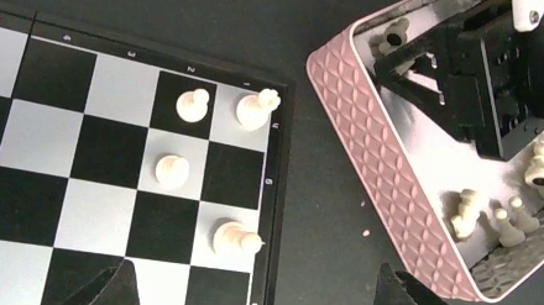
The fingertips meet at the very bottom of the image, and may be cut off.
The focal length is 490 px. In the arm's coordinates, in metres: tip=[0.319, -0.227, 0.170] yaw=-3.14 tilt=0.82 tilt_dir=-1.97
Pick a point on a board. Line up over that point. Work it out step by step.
Board: at (15, 127)
Spot straight below the gripper: (134, 278)
Gap right in the picture: about -0.061 m
Gap up in the picture: about 0.065 m
Picture right, in the arm's axes = (cos(yaw), sin(yaw)) = (cos(-3.14), sin(-3.14)) = (-1.000, -0.002)
Picture up, in the arm's axes = (-sin(yaw), cos(yaw)) = (0.002, -1.000)
Move = gap right * picture right + gap up * picture up = -0.061 * (-1.000, -0.002) + 0.065 * (0.002, -1.000) = (0.061, -0.065) m
New position = tip + move = (0.319, -0.227) + (0.061, -0.065) = (0.380, -0.292) m
Length of the move = sqrt(0.061^2 + (-0.065)^2) = 0.089 m
Lined up before moving (within 0.02 m)? 0.089 >= 0.02, so no
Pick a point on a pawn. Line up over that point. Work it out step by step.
Pawn: at (527, 222)
Spot straight below the gripper: (134, 278)
Gap right in the picture: about 0.250 m
Gap up in the picture: about 0.036 m
Picture right, in the arm's axes = (cos(yaw), sin(yaw)) = (cos(-3.14), sin(-3.14)) = (-1.000, -0.002)
Picture up, in the arm's axes = (-sin(yaw), cos(yaw)) = (0.002, -1.000)
Move = gap right * picture right + gap up * picture up = 0.250 * (-1.000, -0.002) + 0.036 * (0.002, -1.000) = (-0.250, -0.036) m
New position = tip + move = (0.319, -0.227) + (-0.250, -0.036) = (0.069, -0.263) m
Length of the move = sqrt((-0.250)^2 + (-0.036)^2) = 0.253 m
Lined up before moving (within 0.02 m)? 0.253 >= 0.02, so no
